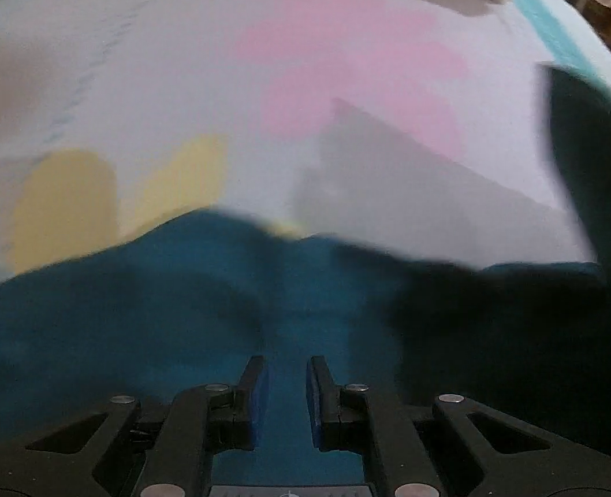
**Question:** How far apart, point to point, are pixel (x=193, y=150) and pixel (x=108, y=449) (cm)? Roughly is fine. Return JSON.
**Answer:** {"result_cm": 22}

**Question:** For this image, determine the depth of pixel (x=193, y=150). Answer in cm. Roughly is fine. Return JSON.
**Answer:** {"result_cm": 26}

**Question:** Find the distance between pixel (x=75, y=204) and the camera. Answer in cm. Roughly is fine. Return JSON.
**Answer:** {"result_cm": 23}

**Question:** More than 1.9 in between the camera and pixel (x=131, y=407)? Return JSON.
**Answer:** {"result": true}

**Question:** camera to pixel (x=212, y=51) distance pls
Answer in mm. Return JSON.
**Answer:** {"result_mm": 322}

